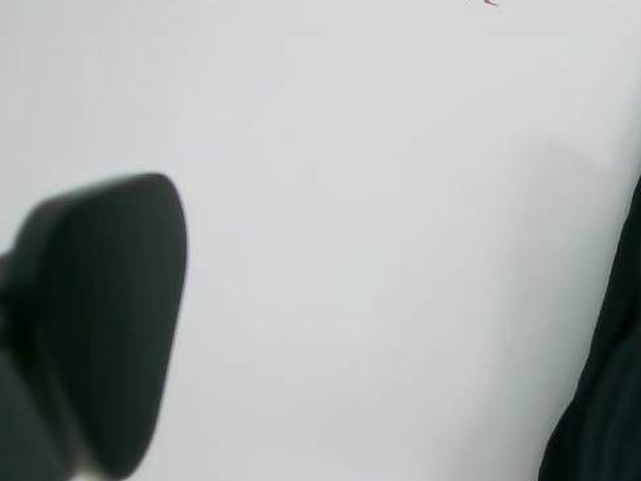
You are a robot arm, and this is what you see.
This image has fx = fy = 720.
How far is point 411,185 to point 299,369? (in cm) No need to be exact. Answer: 9cm
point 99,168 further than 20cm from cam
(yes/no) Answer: yes
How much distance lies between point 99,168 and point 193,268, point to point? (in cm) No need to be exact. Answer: 6cm
